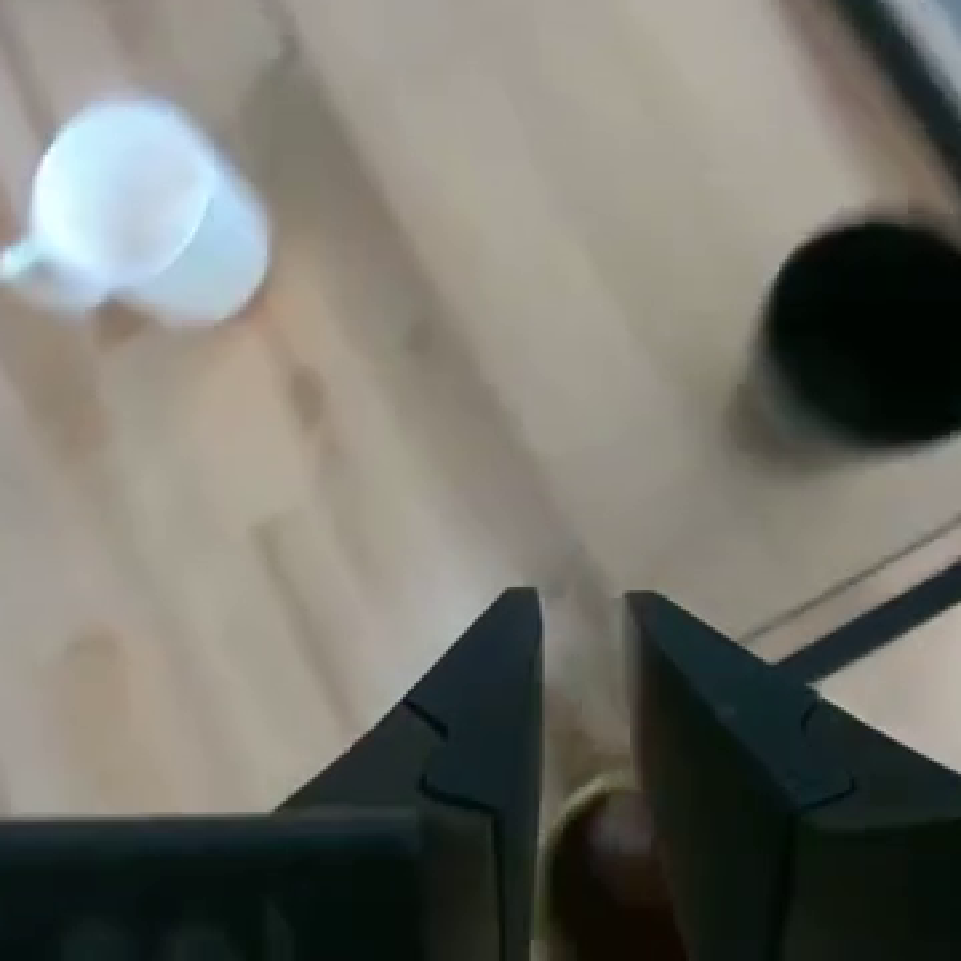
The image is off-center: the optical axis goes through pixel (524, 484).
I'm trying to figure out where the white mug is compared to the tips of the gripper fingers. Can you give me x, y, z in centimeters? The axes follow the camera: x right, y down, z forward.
(-18.5, -13.4, 29.5)

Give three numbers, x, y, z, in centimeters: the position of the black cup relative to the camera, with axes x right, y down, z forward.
(12.5, -4.7, 29.5)

